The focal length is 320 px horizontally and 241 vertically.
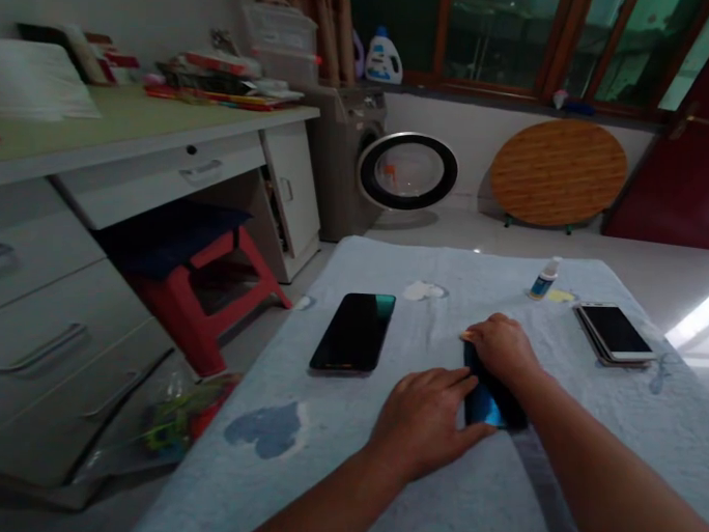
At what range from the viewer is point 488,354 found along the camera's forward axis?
364 millimetres

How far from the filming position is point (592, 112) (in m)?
1.547

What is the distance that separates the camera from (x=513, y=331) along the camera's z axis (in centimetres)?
36.8

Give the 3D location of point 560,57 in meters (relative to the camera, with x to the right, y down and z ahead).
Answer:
(1.004, -1.435, 1.349)

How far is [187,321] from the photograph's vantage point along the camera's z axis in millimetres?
984

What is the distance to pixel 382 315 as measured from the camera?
0.474 m

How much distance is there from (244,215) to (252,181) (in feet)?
0.524

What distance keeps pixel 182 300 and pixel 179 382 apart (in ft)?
0.790

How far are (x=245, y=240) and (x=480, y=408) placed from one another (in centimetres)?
88.9

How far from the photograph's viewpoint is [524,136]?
1.545 meters

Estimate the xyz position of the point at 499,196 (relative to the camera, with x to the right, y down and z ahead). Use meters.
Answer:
(0.839, -0.563, 1.776)

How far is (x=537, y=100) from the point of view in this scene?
5.128 ft

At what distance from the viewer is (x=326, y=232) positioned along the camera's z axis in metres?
1.669

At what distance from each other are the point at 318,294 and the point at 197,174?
47.2 centimetres

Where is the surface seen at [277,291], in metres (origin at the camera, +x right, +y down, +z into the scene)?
(-0.240, 0.113, 1.264)

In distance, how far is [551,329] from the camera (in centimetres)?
45.4

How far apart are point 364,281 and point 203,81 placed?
90.1 cm

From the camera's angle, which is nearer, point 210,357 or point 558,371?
point 558,371

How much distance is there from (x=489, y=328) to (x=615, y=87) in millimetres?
2338
